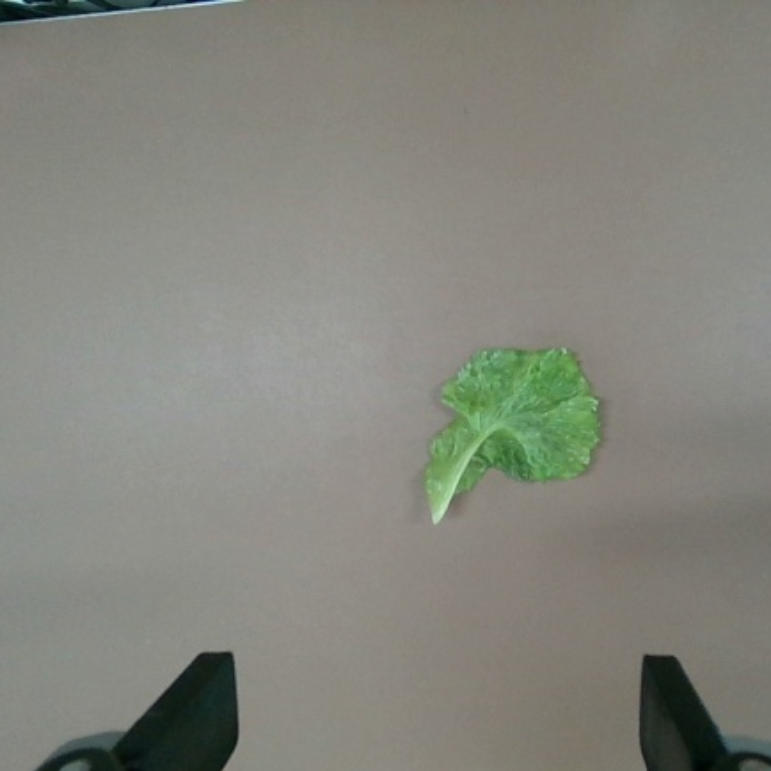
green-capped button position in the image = no green-capped button in view
lateral and vertical end effector move to the lettuce near (512, 423) = right 1.4 inches, up 1.4 inches
